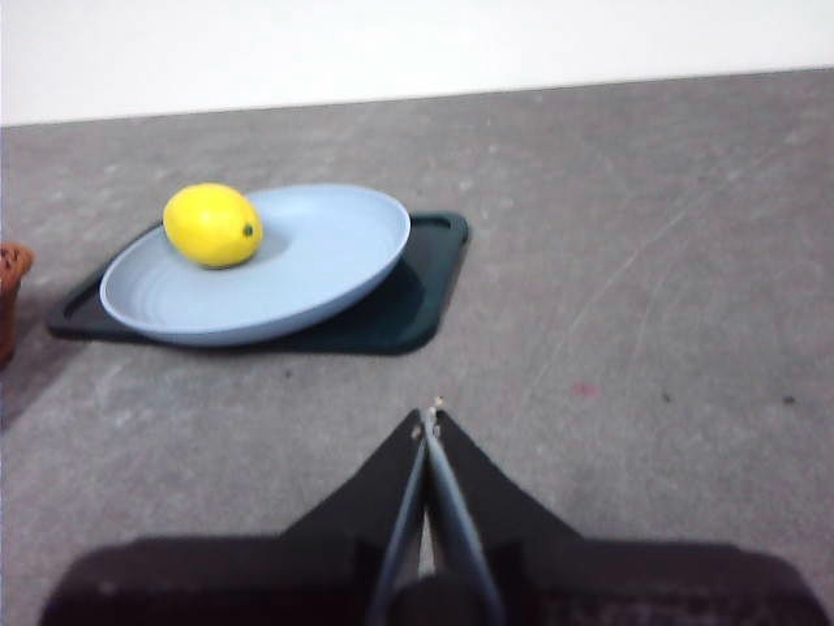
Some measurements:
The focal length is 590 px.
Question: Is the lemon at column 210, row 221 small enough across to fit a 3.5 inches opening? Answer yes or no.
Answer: Yes.

